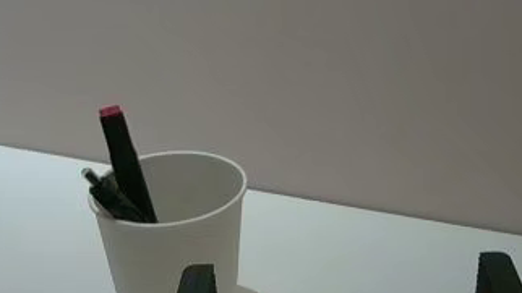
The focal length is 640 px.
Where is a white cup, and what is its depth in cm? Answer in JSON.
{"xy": [196, 188], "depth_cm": 40.4}
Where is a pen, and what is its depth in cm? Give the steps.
Location: (125, 159)
Edges: (108, 108), (139, 210)
Apparent size = sqrt((139 - 108)^2 + (210 - 108)^2) = 107 px
True size ≈ 6.3 cm
Depth = focal length * true size / apparent size = 640 * 6.3 / 107 = 37.7 cm
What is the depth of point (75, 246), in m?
0.497
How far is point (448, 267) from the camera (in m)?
0.481
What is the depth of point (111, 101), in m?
0.605
